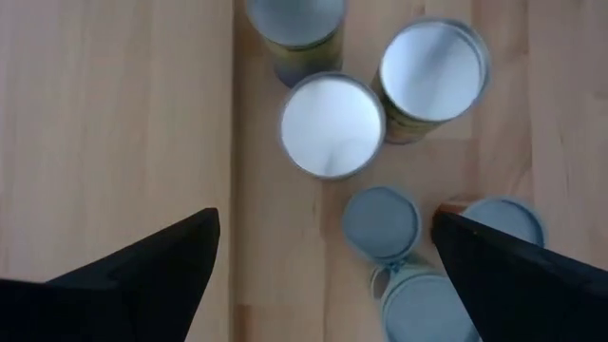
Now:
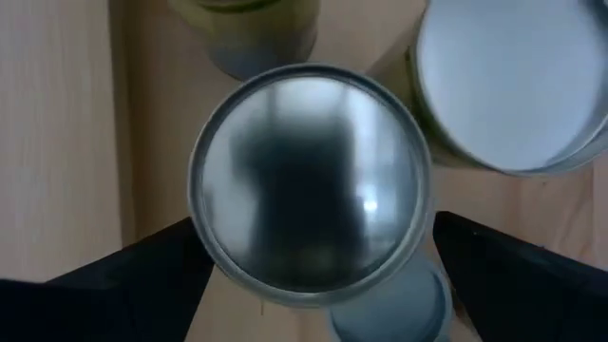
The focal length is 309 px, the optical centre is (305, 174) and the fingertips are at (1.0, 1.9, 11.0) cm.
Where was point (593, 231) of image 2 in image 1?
[533, 181]
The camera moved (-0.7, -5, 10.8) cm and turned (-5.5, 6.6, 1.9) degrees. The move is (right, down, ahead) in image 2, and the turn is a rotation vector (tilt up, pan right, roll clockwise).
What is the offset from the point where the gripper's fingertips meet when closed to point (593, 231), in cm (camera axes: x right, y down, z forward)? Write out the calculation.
In image 1: (533, 181)
Lens distortion: small
With the camera's turn undone = (533, 181) rotated by (5.5, -6.6, -1.9) degrees = (482, 145)
Shift in x = 482 - 593 = -111 px
Pixels from centre = 482 - 305 = 177 px
Depth = (focal length * move right - pixels from centre * move ahead) / shift = (309 * (-0.7) - 177 * 10.8) / (-111) = (-216.3 - 1911.6) / (-111) = -2127.9 / (-111) = 19.2 cm
Right of the camera ~ 18.1 cm
Down from the camera ~ 3.6 cm
Offset = (right, down, depth) - fingertips = (18.1, 3.6, 19.2) - (1.0, 1.9, 11.0) = (17.1, 1.7, 8.2) cm
Between the fingers? no
